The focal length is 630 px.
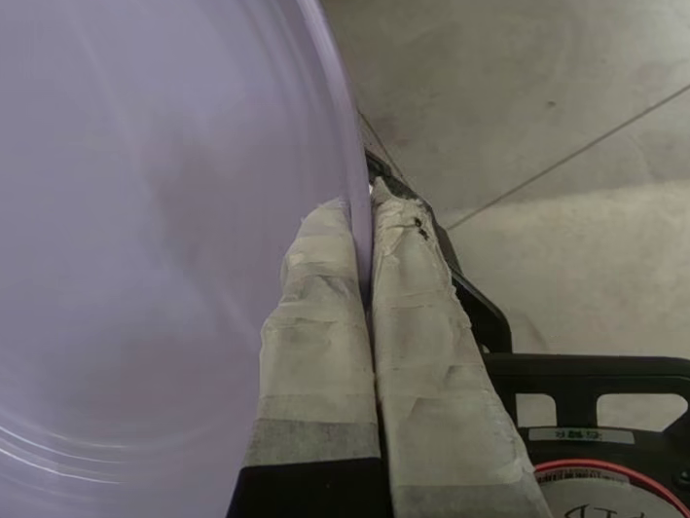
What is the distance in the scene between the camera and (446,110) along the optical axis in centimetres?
68.9

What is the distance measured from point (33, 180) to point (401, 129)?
57.1 cm

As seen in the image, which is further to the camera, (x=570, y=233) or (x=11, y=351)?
(x=570, y=233)

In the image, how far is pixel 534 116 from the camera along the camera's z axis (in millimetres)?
667

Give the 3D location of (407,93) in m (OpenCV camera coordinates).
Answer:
(0.067, -0.183, 0.695)

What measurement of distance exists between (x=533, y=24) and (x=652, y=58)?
0.389ft

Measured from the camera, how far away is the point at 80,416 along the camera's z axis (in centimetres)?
19.1

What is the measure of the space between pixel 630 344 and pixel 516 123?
0.892 ft

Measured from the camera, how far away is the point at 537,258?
0.704m

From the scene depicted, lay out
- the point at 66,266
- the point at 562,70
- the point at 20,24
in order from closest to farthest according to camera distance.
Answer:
1. the point at 20,24
2. the point at 66,266
3. the point at 562,70

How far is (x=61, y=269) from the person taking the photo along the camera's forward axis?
0.178 m

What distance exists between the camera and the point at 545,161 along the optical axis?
2.217ft

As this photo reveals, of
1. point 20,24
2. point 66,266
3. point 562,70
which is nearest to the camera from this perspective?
point 20,24

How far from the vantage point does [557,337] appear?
72.0cm

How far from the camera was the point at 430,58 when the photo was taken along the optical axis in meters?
0.680

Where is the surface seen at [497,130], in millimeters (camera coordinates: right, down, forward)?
(162, -138, 680)

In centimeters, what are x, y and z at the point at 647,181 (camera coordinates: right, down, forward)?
(30.8, -7.9, 65.5)

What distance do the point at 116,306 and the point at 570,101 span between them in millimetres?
588

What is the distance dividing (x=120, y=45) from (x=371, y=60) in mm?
580

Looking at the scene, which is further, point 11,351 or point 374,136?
point 374,136

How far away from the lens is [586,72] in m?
0.644

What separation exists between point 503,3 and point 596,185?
21.2 centimetres

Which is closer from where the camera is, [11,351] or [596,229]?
[11,351]
